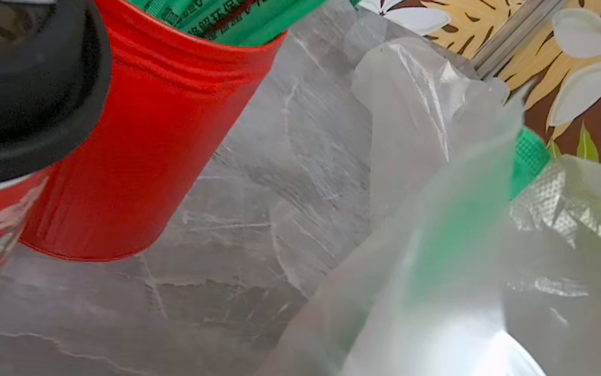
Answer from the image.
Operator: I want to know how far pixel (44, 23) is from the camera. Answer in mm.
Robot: It's roughly 132 mm from the lens.
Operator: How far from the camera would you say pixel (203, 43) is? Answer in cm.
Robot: Depth: 21.1 cm.
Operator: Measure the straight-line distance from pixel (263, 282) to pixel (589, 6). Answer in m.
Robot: Straight line: 0.669 m.
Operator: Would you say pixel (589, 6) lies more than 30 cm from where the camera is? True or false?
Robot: True
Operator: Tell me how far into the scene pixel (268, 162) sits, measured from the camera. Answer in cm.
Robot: About 43.1 cm.
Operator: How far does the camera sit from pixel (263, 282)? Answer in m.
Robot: Maybe 0.359 m.
